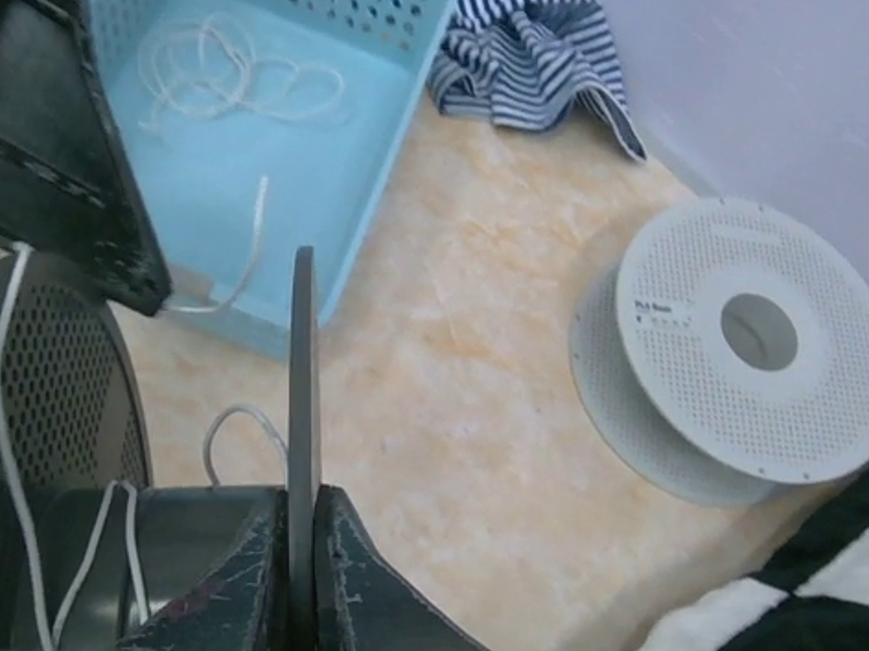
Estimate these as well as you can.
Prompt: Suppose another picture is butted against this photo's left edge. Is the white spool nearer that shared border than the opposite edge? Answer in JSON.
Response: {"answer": "no"}

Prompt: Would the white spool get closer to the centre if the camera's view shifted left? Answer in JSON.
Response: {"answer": "no"}

